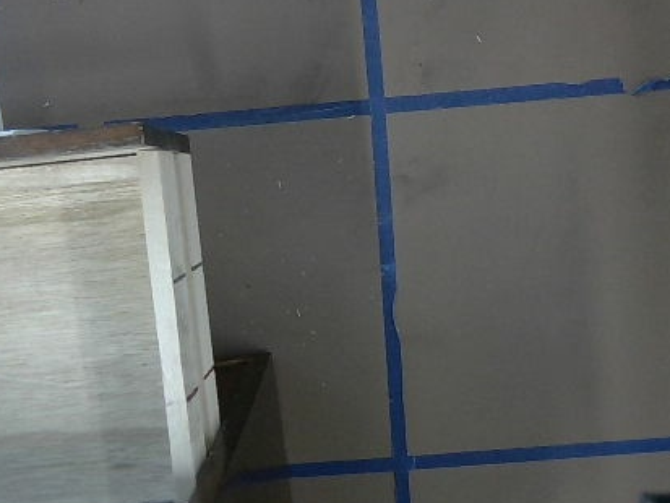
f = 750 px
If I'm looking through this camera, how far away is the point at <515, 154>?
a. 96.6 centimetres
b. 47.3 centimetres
b. 47.3 centimetres

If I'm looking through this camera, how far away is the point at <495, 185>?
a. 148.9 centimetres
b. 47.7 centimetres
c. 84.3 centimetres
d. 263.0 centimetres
b. 47.7 centimetres

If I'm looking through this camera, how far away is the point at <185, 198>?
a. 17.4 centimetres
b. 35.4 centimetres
b. 35.4 centimetres

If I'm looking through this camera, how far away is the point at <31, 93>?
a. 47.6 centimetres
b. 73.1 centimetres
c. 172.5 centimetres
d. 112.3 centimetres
a. 47.6 centimetres

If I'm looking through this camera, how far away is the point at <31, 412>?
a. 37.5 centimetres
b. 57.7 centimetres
a. 37.5 centimetres

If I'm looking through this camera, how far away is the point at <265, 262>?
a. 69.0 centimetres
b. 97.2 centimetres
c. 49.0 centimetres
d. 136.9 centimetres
c. 49.0 centimetres

